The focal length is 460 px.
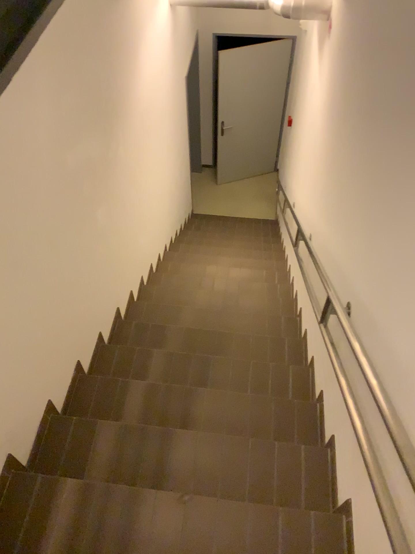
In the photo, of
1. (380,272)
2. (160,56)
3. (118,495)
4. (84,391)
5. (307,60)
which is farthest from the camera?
(307,60)

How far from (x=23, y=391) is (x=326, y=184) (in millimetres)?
1854

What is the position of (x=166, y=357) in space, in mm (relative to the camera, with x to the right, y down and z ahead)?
(-225, 479, 2559)

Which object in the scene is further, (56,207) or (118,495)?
(56,207)

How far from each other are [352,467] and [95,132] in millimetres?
1792

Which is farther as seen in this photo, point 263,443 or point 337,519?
point 263,443

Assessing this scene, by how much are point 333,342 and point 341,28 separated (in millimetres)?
1755

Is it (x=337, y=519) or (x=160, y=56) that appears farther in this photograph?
(x=160, y=56)

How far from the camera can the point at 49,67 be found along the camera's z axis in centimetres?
165

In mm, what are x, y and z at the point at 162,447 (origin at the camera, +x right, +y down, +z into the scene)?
(-178, 707, 1833)

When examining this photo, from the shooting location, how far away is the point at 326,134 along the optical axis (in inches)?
109

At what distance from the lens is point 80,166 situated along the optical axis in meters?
2.03

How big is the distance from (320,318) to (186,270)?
1.81 meters

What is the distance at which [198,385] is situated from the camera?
230 centimetres

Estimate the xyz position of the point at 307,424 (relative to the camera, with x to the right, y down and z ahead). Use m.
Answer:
(0.46, 0.69, 2.08)

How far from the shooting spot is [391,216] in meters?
1.39

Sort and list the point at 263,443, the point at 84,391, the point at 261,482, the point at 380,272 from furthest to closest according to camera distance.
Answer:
the point at 84,391, the point at 263,443, the point at 261,482, the point at 380,272

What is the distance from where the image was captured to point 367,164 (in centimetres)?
170

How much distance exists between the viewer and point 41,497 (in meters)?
1.57

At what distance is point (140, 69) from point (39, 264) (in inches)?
70.0

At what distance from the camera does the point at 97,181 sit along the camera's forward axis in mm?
2271

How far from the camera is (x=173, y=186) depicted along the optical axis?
464cm

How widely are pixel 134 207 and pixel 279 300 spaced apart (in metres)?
1.25
